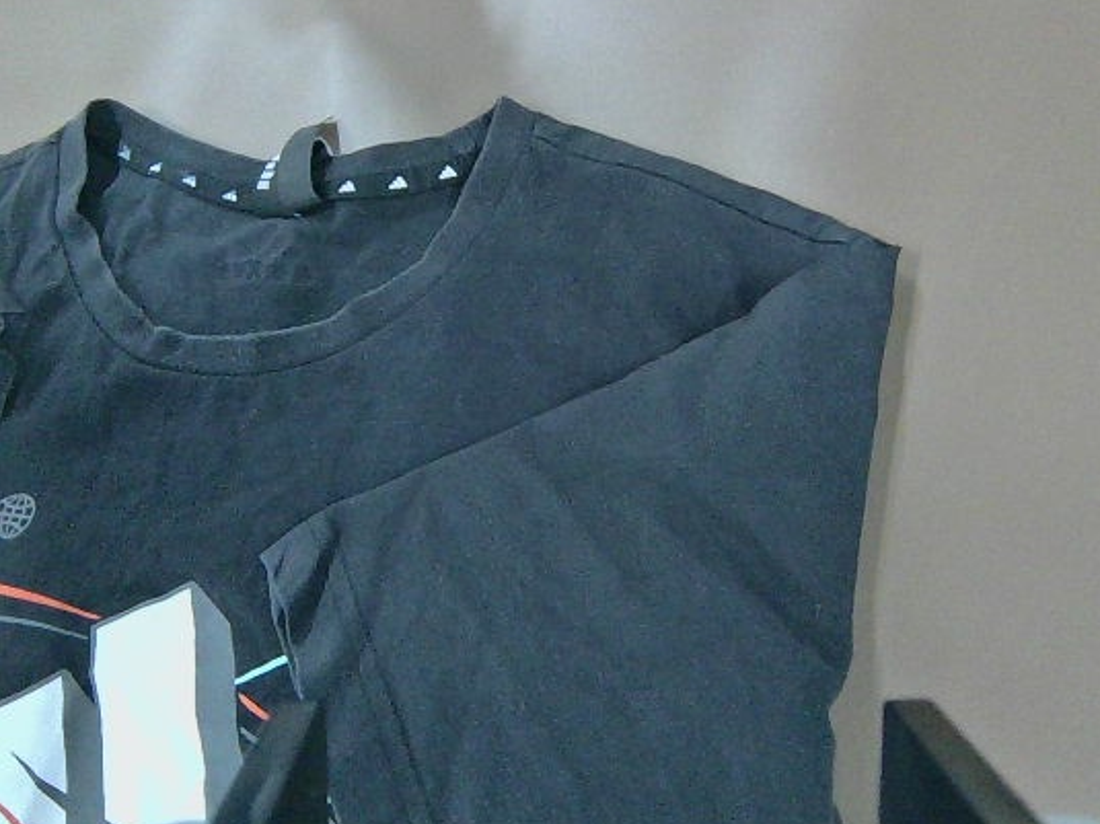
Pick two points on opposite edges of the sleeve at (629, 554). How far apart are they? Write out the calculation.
Actual span: about 18.4 cm
Opposite edges: (266, 554), (856, 554)
Span in pixels = 856 - 266 = 590 px
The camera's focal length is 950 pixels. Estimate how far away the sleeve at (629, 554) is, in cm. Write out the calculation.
Depth = focal length * actual span / span in pixels = 950 * 18.4 / 590 = 29.6 cm
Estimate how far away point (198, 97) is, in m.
0.438
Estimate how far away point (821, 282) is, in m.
0.298
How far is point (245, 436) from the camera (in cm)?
33.8
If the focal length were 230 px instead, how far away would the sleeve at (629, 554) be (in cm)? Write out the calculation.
Depth = focal length * actual span / span in pixels = 230 * 18.4 / 590 = 7.2 cm
